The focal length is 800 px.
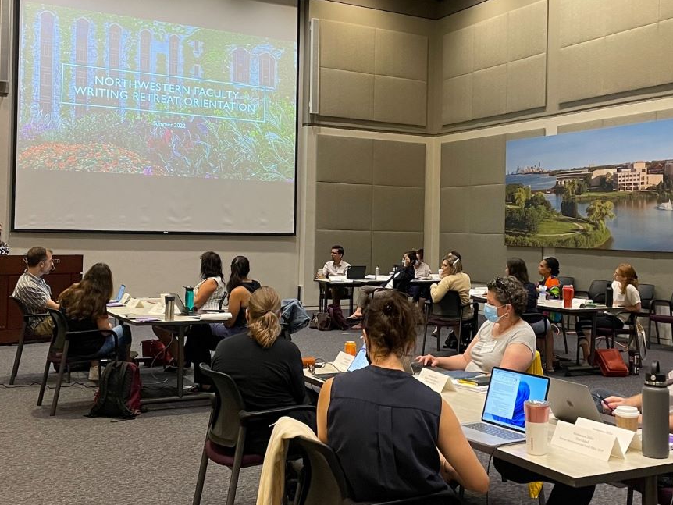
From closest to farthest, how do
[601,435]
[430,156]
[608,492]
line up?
1. [601,435]
2. [608,492]
3. [430,156]

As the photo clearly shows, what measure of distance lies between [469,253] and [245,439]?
34.6 ft

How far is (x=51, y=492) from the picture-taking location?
4.42 m

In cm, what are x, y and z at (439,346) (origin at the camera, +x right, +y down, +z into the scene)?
(118, 108, 906)

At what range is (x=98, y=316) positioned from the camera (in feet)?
20.9

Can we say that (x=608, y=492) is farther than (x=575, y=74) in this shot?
No

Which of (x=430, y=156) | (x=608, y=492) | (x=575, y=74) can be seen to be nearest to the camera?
(x=608, y=492)

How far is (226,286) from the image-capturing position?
292 inches

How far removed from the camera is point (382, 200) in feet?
47.3

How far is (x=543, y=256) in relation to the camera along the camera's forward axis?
12062 mm

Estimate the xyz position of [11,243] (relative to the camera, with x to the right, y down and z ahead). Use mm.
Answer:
(-4612, -130, 11817)

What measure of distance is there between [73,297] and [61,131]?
6.42 metres

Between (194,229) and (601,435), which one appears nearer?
(601,435)

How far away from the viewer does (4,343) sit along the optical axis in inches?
374

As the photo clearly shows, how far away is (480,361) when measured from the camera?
408 cm

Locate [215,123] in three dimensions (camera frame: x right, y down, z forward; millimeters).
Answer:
(-1948, -2088, 13062)

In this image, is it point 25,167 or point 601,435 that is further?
point 25,167

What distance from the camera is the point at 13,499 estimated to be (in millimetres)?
4313

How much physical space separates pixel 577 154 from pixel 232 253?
577 centimetres

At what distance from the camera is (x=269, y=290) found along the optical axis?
393 centimetres

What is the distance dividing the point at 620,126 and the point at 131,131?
7278 mm

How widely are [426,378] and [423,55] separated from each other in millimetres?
11784

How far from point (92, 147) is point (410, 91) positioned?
565 centimetres
